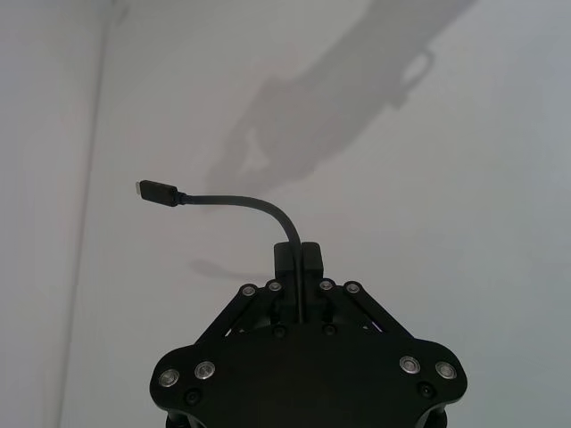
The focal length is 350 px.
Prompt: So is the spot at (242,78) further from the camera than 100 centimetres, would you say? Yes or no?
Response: no

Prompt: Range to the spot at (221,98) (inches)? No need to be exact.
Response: 16 inches

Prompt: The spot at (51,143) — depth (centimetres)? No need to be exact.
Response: 52 centimetres

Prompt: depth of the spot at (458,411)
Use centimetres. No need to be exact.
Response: 21 centimetres

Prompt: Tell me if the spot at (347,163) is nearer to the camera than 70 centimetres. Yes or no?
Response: yes

